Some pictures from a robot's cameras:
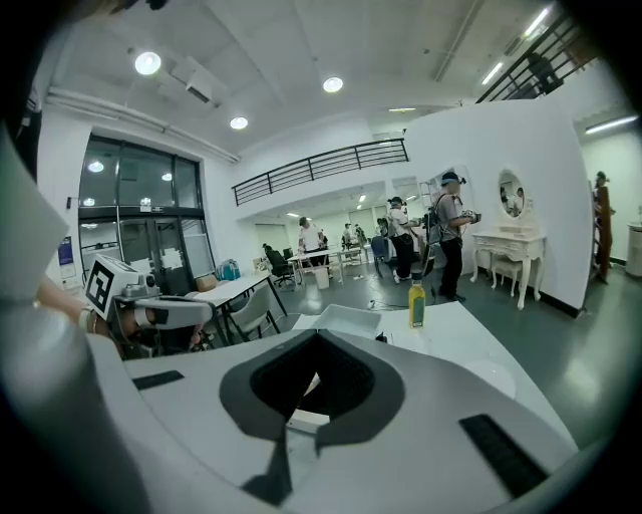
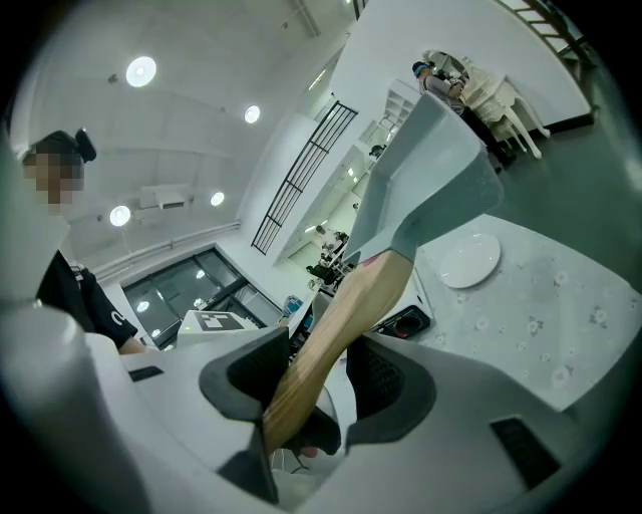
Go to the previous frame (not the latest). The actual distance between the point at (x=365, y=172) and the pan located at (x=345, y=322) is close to 4.69 m.
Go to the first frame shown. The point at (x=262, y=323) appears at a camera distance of 2.14 m.
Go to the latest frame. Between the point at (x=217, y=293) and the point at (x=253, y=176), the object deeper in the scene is the point at (x=253, y=176).
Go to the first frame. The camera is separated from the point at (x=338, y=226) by 7.74 m.
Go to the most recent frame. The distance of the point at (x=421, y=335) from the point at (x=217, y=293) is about 5.37 m.
